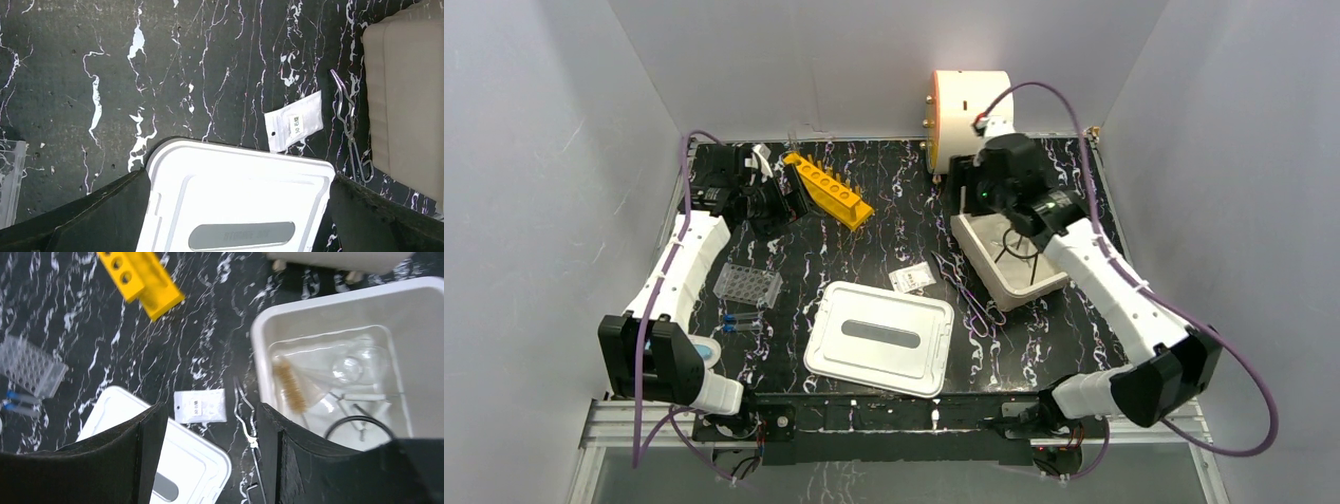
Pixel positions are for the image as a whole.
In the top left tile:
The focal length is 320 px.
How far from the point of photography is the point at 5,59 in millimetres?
250

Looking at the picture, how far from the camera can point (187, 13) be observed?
0.311 m

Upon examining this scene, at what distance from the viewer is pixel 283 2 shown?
1.192 ft

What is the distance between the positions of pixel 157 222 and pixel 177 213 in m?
0.022

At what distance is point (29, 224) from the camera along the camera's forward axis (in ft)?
0.281

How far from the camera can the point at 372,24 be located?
1.419 ft

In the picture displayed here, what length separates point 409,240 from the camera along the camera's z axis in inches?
2.87

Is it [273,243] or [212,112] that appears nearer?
[212,112]

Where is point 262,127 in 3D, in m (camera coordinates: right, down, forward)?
(0.050, 0.001, 0.392)

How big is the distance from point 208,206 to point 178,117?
0.354ft

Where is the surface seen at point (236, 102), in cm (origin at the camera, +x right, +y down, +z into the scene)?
(1.8, -2.6, 36.4)

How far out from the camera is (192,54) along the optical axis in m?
0.324

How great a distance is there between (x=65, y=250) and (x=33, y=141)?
22.6 centimetres

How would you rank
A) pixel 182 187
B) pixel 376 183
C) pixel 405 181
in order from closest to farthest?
pixel 182 187 < pixel 405 181 < pixel 376 183

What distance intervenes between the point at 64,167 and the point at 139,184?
187mm

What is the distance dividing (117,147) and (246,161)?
0.148 meters

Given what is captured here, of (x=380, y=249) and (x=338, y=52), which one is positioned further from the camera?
(x=338, y=52)

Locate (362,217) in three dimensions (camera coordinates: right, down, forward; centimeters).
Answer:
(4.7, 3.1, 10.3)

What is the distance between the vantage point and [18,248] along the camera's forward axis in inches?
2.50

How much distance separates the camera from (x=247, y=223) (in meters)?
0.399

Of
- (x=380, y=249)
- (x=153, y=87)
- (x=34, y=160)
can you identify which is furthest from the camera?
(x=153, y=87)

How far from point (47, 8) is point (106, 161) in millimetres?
137
